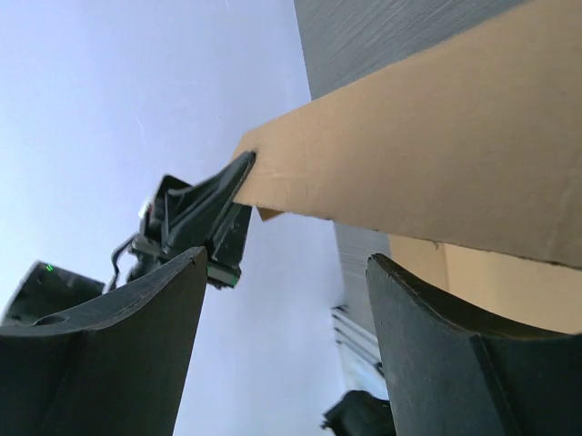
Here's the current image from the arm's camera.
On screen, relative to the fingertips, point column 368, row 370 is lower.
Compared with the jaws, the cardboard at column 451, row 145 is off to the right.
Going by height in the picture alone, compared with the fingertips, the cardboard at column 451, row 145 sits higher.
